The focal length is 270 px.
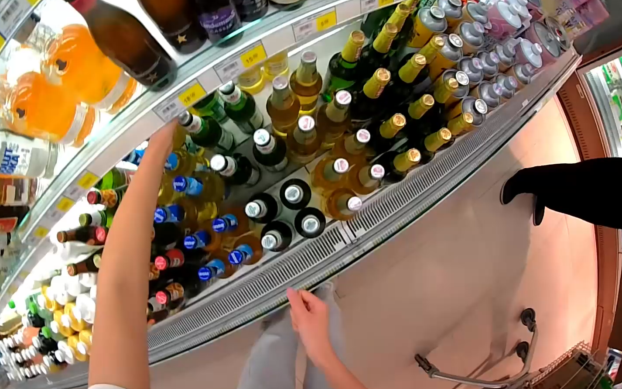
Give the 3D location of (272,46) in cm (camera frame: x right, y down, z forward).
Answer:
(-5.5, -22.2, 35.5)

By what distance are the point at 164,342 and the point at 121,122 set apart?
70.6 cm

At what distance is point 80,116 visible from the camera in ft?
0.880

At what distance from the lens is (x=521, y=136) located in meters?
1.251

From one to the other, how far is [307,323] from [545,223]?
1.711 metres

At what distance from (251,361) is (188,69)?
2.468 feet

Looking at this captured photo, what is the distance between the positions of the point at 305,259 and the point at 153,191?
51.9 cm

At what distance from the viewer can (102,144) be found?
1.055 feet

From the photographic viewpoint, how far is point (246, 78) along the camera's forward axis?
59.5 centimetres

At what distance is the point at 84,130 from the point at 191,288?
0.401m

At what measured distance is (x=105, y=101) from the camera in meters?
0.276

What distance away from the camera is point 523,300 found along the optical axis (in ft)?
4.303

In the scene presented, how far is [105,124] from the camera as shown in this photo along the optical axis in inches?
12.51

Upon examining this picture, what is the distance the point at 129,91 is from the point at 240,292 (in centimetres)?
64.5

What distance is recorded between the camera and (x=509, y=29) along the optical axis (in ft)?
1.775

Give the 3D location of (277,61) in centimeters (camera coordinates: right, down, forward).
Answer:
(-7.7, -31.7, 58.2)

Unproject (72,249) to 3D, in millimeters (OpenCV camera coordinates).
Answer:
(-619, 152, 483)

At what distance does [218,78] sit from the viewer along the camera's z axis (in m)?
0.353
